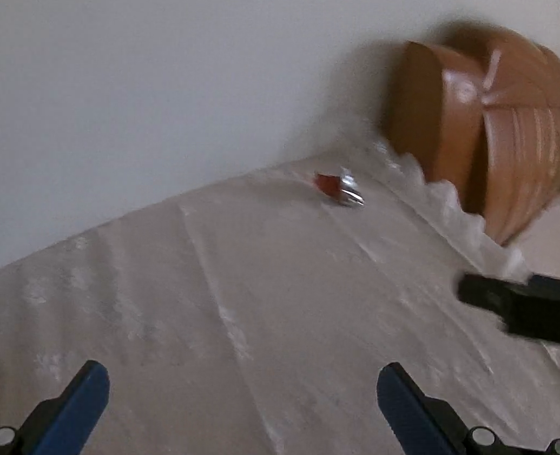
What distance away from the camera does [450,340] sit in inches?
10.15

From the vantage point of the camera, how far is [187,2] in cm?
26.1

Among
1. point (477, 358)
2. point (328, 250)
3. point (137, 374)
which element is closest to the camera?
point (137, 374)

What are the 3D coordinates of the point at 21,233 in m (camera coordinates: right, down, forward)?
(-0.277, -0.004, 0.282)

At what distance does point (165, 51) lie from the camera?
0.280m

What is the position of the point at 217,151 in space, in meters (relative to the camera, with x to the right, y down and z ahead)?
(-0.070, -0.090, 0.377)

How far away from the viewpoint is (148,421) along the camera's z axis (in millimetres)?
191

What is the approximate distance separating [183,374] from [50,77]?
286mm

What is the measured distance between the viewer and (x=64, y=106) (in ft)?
0.825

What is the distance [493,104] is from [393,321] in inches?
17.56

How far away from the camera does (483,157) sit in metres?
0.477

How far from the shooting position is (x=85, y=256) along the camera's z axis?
11.85 inches

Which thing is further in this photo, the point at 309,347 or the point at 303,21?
the point at 303,21

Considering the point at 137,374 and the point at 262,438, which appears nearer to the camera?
the point at 262,438

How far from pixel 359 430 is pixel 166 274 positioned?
21.3 centimetres

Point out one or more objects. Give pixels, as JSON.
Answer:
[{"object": "lace cloth", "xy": [249, 358]}]

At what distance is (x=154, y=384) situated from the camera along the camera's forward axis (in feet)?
0.698

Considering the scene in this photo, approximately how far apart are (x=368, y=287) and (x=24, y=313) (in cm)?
33.2
